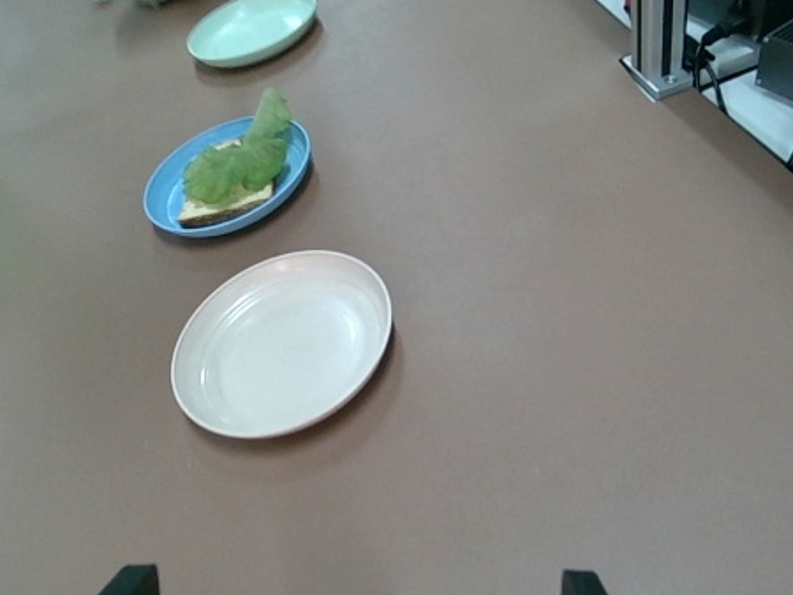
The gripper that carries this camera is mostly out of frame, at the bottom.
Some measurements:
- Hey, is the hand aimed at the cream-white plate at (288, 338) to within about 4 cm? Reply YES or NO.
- NO
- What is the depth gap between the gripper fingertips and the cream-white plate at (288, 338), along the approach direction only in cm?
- Roughly 43.9 cm ahead of the tips.
